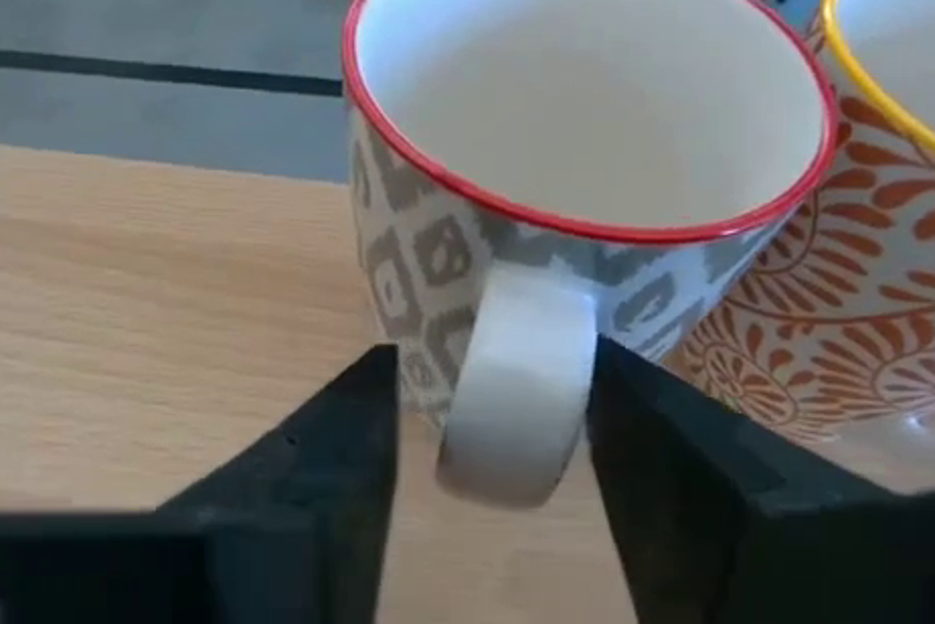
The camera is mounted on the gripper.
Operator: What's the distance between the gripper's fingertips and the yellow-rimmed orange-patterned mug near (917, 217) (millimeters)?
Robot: 76 mm
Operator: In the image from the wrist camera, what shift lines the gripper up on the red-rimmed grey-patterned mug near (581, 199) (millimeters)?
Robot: Right by 23 mm / up by 18 mm
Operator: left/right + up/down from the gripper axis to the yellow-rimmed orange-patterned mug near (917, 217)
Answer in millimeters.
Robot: Right by 72 mm / up by 24 mm
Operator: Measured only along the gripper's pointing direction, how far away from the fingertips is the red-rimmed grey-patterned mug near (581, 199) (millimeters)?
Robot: 44 mm
